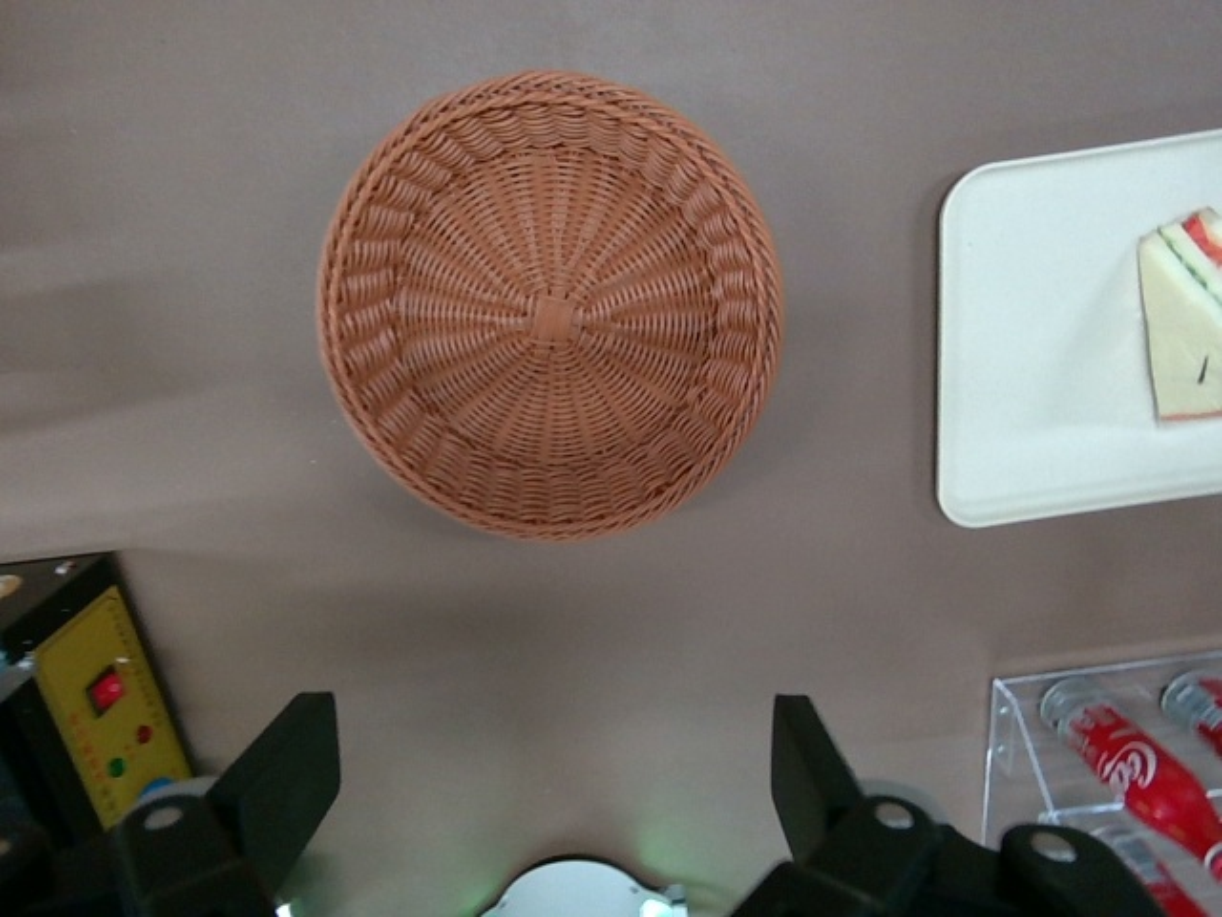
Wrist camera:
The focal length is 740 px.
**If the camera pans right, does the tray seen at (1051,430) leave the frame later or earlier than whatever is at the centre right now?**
later

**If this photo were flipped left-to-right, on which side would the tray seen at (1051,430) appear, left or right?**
left

